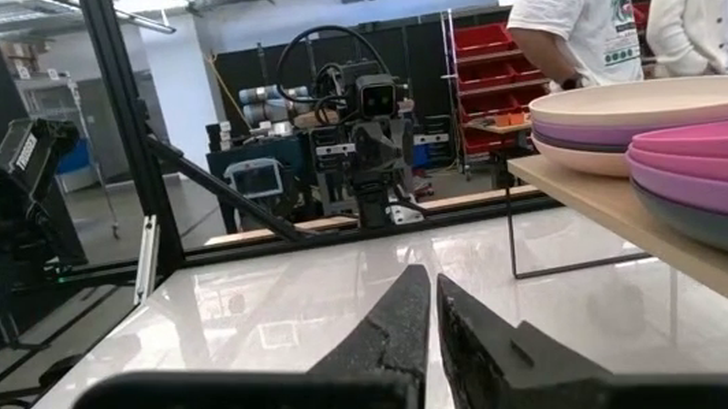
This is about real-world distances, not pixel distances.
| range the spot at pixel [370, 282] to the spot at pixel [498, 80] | 3.57 m. |
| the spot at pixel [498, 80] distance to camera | 3.75 m. |
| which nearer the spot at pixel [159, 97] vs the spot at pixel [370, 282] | The spot at pixel [370, 282]. |
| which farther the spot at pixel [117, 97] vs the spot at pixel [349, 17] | The spot at pixel [349, 17]. |
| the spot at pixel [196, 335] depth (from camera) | 0.52 m. |
